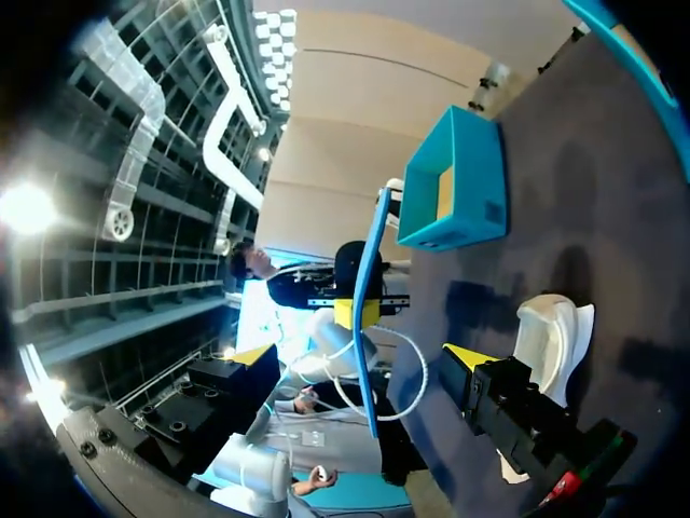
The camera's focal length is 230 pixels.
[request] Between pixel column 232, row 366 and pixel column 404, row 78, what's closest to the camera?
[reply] Pixel column 232, row 366.
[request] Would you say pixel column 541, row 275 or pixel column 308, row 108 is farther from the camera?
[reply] Pixel column 308, row 108.
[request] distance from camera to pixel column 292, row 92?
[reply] 1.67 m.
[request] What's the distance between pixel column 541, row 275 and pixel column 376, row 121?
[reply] 2.31 m.
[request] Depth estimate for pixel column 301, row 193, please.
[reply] 2.01 m.
